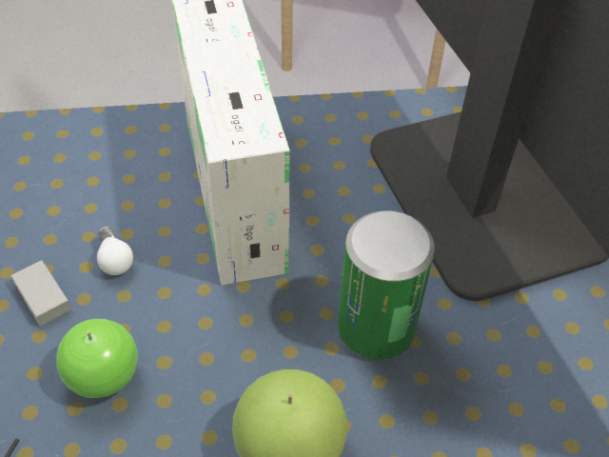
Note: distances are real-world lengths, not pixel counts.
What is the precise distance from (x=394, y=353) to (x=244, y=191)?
183mm

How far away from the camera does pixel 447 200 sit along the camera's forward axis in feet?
2.53

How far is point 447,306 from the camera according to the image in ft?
2.31

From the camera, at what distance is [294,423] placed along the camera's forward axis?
1.808ft

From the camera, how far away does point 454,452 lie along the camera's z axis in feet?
2.03

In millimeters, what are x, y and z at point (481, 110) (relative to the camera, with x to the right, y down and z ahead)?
(152, -100, 685)

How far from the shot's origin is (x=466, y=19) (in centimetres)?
72.3

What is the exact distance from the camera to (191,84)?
2.120ft

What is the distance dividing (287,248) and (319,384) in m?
0.15

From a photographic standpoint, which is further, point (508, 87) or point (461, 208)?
point (461, 208)

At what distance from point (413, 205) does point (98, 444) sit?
1.167 feet

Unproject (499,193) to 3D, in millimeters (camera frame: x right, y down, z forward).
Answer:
(180, -32, 742)

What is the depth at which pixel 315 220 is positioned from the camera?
30.09 inches

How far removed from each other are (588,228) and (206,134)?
0.31 meters

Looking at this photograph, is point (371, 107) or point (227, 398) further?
point (371, 107)

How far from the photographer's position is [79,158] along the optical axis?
80.9cm
